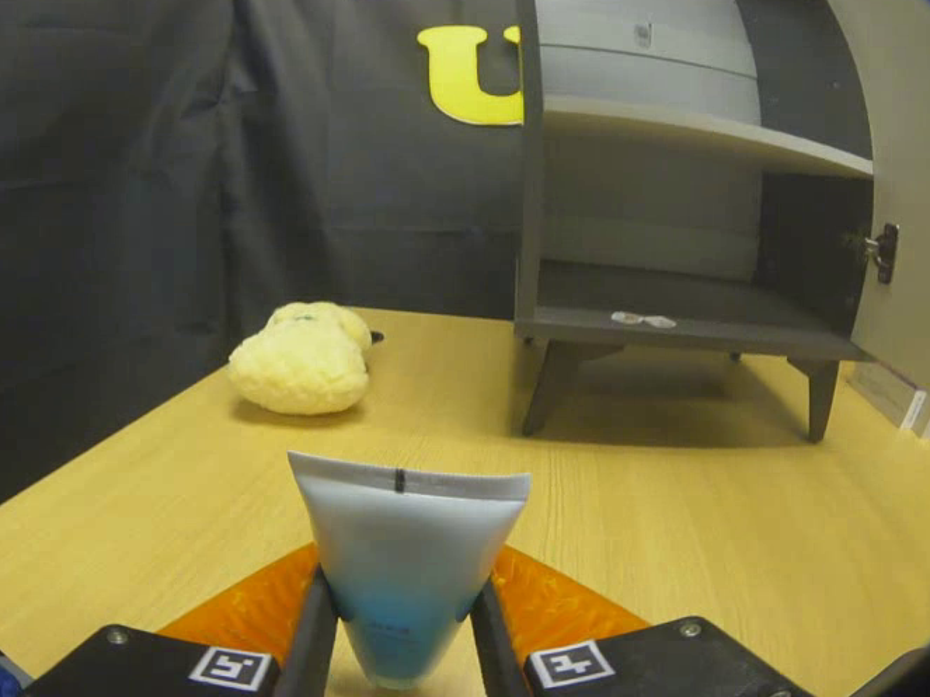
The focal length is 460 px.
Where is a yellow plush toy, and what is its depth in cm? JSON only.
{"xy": [302, 363], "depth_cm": 41.7}
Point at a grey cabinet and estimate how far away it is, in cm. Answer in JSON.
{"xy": [692, 131], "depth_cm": 28.9}
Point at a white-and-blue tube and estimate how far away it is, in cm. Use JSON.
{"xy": [404, 558], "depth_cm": 9.3}
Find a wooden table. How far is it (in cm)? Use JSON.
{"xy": [692, 523], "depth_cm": 26.1}
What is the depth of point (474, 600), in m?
0.110
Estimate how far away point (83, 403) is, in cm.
67.4
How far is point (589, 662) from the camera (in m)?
0.062
